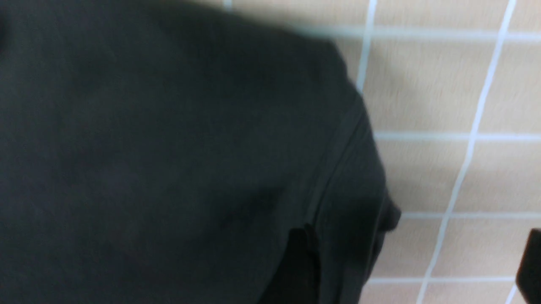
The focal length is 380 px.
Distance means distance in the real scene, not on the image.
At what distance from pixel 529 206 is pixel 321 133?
0.339ft

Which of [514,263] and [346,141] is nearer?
[346,141]

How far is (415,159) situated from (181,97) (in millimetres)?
97

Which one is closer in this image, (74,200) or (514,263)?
(74,200)

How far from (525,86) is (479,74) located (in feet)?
0.066

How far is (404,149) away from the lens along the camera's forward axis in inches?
6.18

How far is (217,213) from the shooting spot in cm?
16.1

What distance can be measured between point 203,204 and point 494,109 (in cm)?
12.2

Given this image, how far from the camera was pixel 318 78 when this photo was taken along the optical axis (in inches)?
5.56

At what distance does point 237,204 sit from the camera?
160mm

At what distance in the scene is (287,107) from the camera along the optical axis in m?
0.144

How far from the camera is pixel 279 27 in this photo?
0.132 meters

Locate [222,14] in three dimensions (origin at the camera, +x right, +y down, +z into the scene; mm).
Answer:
(-19, -49, 130)

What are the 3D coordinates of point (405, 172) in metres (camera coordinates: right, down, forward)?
(0.054, 0.006, 0.162)

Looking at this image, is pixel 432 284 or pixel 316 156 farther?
pixel 432 284

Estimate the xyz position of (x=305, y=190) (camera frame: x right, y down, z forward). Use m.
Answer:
(0.011, 0.013, 0.159)

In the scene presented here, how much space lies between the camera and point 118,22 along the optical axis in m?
0.130

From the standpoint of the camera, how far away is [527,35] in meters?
0.138

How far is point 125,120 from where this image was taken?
5.62 inches

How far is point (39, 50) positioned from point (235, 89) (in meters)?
0.068

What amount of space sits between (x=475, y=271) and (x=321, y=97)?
123mm
